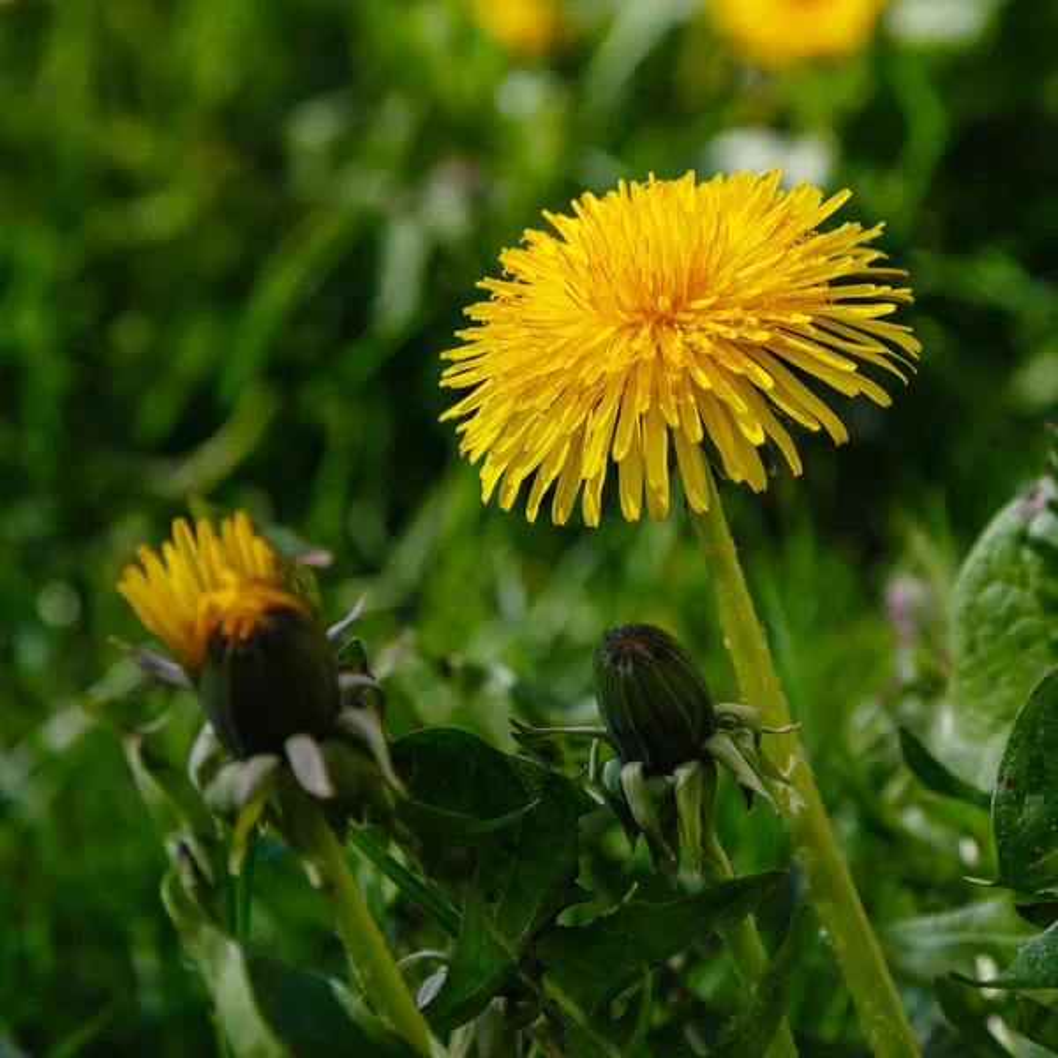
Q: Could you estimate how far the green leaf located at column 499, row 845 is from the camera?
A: 20.6 cm
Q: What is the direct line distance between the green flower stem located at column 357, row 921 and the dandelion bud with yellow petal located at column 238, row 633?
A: 2.7 cm
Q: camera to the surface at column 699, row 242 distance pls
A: 20.9 cm
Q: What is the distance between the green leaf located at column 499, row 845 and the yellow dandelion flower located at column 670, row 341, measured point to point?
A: 4.7 cm
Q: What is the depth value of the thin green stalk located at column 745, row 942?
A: 19.8 cm
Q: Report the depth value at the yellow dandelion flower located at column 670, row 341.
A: 20.2 cm
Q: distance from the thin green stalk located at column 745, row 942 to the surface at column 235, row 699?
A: 4.9 cm
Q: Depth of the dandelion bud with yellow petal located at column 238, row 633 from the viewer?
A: 18.4 cm
